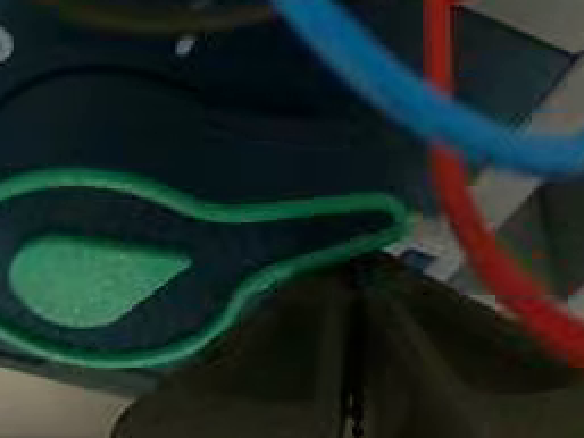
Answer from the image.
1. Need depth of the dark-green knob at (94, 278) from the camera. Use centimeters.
~13.2 cm
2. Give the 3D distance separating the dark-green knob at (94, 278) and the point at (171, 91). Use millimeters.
~27 mm
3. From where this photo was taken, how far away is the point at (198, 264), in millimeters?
~133 mm
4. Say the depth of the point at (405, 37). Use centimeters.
~12.7 cm
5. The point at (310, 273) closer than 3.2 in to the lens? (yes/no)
no
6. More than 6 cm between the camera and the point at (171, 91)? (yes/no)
yes
